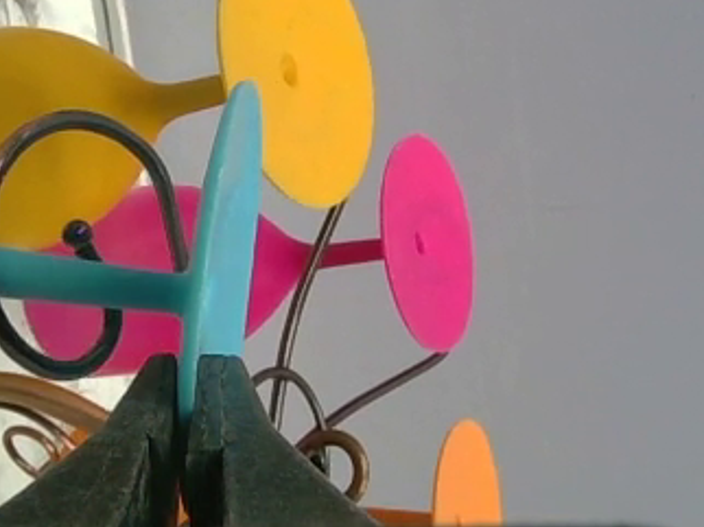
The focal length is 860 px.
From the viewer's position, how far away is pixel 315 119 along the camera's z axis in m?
0.24

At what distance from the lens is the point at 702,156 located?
21.60 inches

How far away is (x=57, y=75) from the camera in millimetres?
252

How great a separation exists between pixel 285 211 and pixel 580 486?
287 mm

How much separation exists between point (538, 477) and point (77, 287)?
0.53m

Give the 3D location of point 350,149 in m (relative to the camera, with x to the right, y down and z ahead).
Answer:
(-0.001, -0.033, 0.250)

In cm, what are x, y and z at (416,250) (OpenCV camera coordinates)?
(2.1, -0.5, 30.1)

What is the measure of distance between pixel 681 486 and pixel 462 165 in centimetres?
25.2

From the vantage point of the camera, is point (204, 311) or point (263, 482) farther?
point (204, 311)

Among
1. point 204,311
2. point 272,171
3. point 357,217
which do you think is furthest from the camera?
point 357,217

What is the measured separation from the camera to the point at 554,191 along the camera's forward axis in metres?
0.59

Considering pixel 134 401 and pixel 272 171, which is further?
pixel 272 171

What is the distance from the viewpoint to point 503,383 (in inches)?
24.50

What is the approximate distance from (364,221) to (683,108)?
0.22 metres

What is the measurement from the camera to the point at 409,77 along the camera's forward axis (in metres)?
0.61

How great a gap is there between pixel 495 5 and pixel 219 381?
0.50 metres

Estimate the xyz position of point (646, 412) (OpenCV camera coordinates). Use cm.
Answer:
(18.8, 9.6, 58.8)

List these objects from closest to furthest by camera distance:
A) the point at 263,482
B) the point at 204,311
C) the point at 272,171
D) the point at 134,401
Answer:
the point at 263,482
the point at 134,401
the point at 204,311
the point at 272,171

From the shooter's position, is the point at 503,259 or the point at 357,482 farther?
the point at 503,259

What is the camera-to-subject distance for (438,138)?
2.000 ft

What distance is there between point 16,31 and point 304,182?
118 mm

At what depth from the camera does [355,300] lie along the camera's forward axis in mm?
656

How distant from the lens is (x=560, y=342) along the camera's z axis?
1.976 ft
